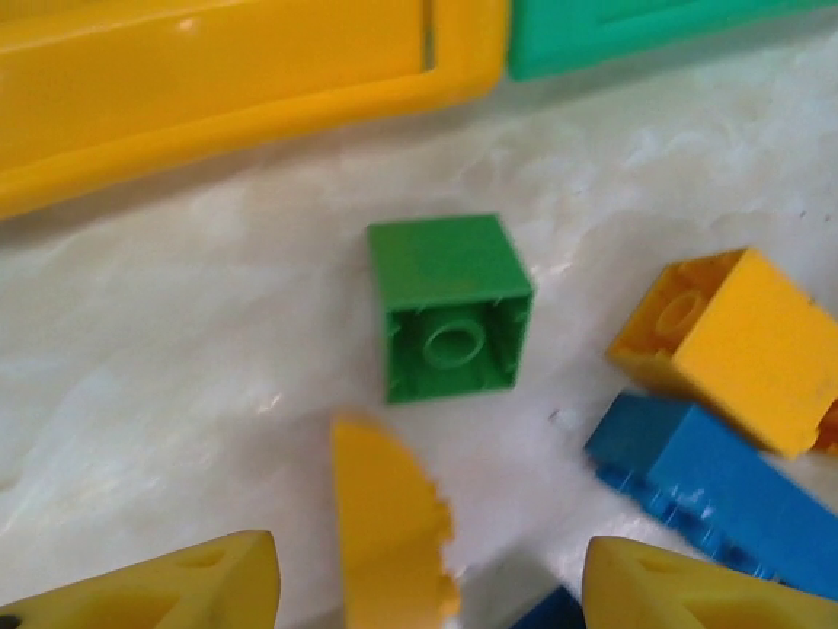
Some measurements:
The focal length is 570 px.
Exchanging the green brick at 451,306 with the yellow brick at 742,350, does the yellow brick at 742,350 travel toward the image's left or right side?
A) left
B) right
Answer:
A
Were the yellow brick at 742,350 dragged directly away from the gripper, would it drift left or right in this view?
A) right
B) left
Answer:
A
Scanning the image from left to right, would you reach the blue brick at 735,495 after or before the gripper?
A) before
B) after
Answer:
B
Which horizontal direction in the image must a gripper holding the blue brick at 735,495 go to deliver it to the green brick at 451,306, right or left?
A) right
B) left
Answer:
B
